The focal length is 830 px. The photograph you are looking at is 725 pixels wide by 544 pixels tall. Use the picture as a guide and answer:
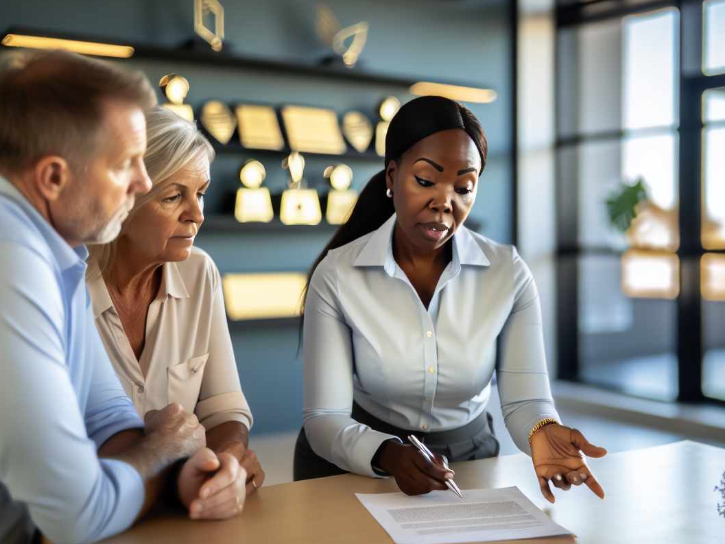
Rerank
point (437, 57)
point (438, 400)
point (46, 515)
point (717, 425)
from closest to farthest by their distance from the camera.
point (46, 515), point (438, 400), point (717, 425), point (437, 57)

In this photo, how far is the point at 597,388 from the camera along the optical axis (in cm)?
598

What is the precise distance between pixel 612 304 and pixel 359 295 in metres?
4.61

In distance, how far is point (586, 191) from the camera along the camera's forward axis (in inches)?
242

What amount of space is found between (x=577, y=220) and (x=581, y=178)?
0.32m

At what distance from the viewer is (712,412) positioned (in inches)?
201

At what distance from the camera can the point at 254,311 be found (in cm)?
490

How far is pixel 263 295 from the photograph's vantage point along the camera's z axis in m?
4.94

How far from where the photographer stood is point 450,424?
191 centimetres

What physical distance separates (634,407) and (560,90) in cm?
242

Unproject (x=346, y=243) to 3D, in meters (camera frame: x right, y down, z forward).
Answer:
(-0.04, -0.07, 2.12)

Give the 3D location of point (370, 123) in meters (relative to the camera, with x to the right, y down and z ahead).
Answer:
(0.06, -0.93, 5.27)

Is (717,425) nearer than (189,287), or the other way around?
(189,287)

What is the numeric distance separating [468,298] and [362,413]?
377mm

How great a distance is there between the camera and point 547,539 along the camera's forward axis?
45.4 inches

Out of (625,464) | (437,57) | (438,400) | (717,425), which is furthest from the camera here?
(437,57)

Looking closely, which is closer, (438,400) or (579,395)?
(438,400)

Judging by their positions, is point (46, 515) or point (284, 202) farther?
point (284, 202)

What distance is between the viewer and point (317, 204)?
499cm

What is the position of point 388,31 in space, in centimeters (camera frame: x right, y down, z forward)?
(17, -155, 542)

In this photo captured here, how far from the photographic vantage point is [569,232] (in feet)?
20.3

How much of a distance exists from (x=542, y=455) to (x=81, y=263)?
0.82 meters

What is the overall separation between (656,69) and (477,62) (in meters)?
1.24
